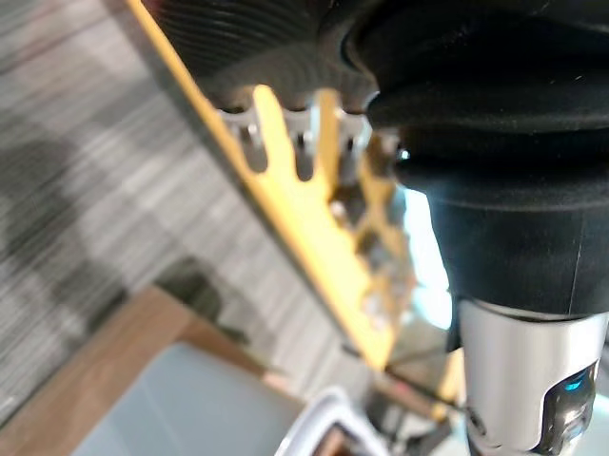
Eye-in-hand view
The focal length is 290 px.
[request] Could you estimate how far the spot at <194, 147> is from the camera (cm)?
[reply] 63.2 centimetres
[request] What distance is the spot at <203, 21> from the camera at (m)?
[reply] 0.071 metres
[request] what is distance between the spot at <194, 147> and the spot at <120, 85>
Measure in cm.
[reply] 16.3 centimetres
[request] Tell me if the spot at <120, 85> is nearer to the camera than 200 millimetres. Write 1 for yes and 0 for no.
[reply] 0
